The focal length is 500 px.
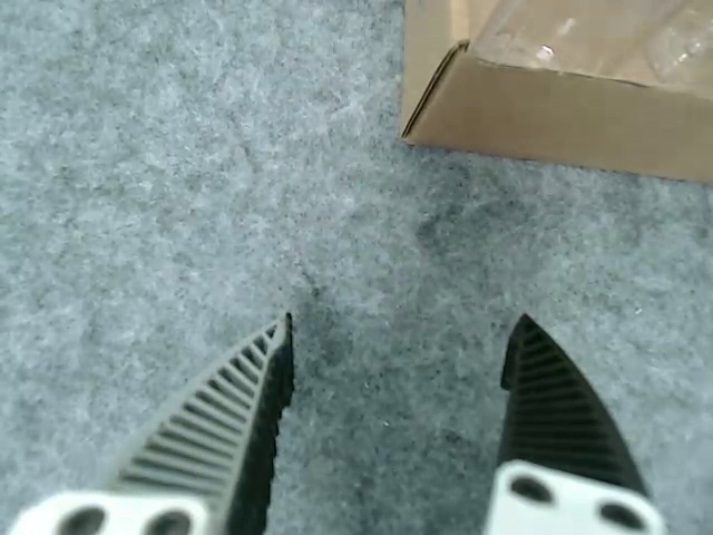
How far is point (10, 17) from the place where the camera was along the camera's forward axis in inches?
6.49

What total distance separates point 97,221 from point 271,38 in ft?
0.270

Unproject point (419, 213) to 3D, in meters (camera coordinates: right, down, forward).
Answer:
(0.021, -0.019, 0.165)

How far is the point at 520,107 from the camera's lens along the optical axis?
15.7 cm

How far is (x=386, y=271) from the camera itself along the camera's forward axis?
16.0 cm

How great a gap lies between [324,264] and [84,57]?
10.2cm

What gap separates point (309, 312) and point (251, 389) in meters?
0.054

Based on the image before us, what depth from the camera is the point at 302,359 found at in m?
0.153

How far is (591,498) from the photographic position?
7.1 cm

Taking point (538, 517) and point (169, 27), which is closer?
point (538, 517)

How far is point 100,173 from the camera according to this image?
0.156m

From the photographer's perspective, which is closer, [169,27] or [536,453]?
[536,453]

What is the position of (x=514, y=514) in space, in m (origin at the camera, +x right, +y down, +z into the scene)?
(0.022, 0.034, 0.071)

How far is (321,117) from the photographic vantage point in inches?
6.55

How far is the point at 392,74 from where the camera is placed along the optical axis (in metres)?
0.173

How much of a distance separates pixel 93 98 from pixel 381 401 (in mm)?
131

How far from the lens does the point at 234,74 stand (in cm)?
16.6

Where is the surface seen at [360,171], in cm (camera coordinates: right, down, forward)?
(0.2, -3.3, 16.5)

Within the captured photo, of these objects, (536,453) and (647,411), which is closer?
(536,453)

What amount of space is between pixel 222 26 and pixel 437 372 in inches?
5.35

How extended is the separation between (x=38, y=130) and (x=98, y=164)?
0.071ft
